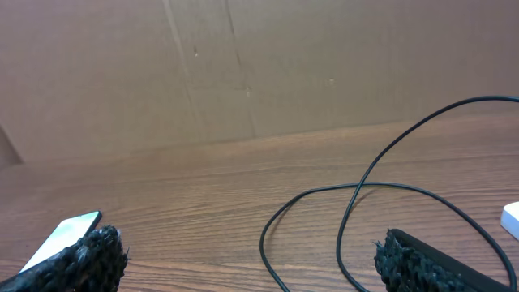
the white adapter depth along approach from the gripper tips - 156 mm
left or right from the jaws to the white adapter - right
